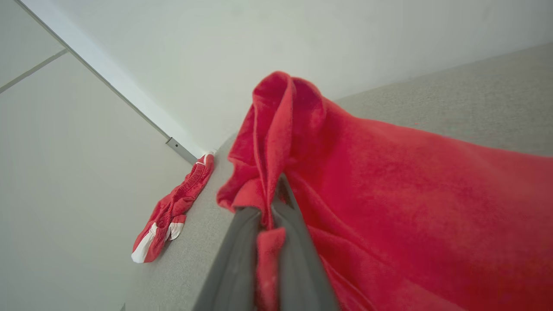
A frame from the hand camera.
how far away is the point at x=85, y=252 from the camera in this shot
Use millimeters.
~776 mm
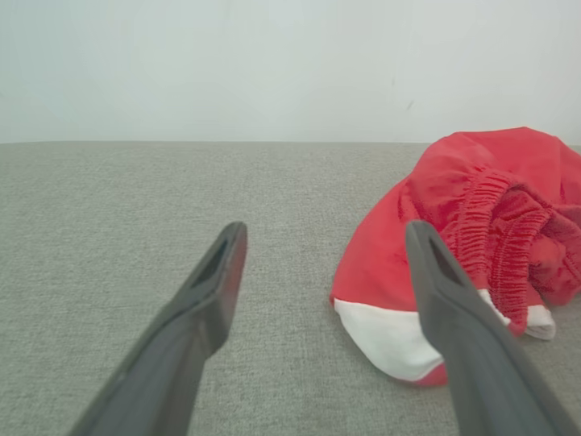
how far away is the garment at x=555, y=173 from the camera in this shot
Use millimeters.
~278 mm
